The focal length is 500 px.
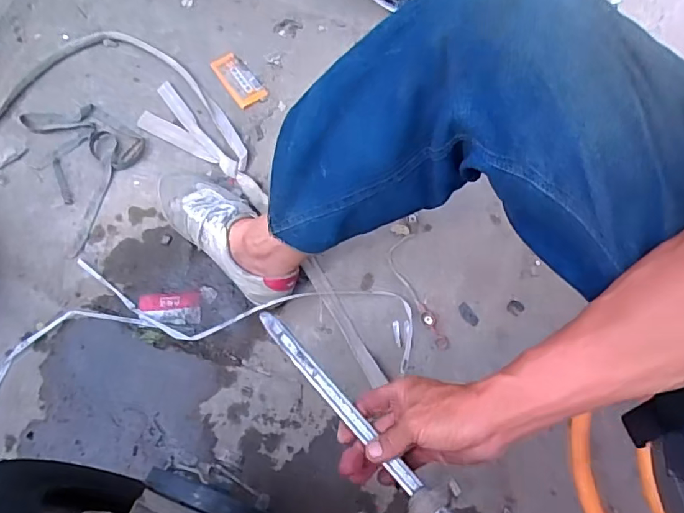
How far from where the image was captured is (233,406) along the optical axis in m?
0.685

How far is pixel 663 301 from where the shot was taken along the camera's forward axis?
1.130 ft

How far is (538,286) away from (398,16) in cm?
46.6

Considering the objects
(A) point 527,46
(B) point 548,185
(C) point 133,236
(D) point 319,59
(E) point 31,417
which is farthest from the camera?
(D) point 319,59

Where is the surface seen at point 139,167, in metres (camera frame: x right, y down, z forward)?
(-0.330, -0.145, 0.811)

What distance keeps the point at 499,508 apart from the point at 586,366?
347 mm

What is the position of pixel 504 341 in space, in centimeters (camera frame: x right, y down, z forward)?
(23.0, 12.1, 70.4)

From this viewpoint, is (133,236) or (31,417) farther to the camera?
(133,236)

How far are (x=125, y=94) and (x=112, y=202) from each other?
19.9cm

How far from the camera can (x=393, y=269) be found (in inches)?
29.27

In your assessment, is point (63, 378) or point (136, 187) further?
point (136, 187)

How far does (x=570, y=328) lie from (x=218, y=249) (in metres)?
0.467

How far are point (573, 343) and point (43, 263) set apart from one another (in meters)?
0.741

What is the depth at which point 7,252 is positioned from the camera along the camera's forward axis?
2.504ft

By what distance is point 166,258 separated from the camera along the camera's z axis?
76.7cm

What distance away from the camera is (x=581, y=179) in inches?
14.75

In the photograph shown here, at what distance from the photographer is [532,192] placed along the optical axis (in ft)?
1.358

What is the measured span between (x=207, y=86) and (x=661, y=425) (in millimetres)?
798

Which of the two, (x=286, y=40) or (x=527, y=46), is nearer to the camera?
(x=527, y=46)

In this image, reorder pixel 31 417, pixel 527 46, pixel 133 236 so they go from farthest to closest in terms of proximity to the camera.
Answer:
pixel 133 236 > pixel 31 417 > pixel 527 46

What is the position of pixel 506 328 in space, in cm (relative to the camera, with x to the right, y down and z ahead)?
(23.5, 10.3, 71.0)

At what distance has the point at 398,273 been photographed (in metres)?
0.742

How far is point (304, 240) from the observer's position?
616mm
